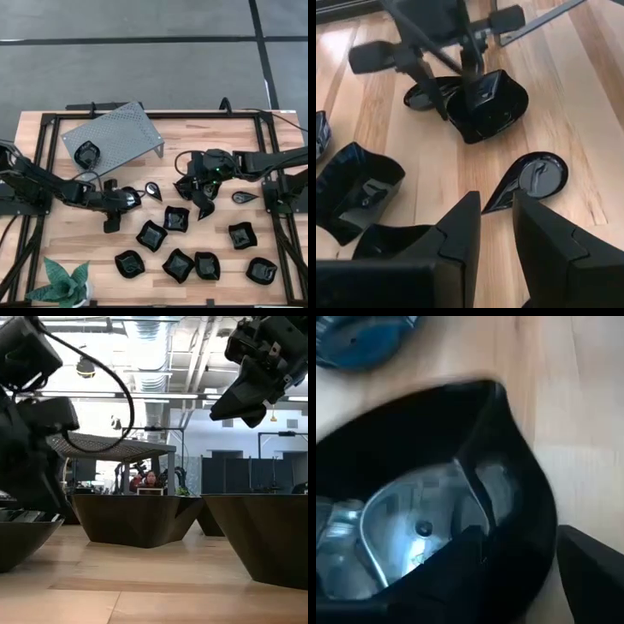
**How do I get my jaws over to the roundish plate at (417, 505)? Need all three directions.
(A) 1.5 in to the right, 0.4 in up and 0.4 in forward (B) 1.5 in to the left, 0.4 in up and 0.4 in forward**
(B)

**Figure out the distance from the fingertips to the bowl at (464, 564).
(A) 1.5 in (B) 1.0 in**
(A)

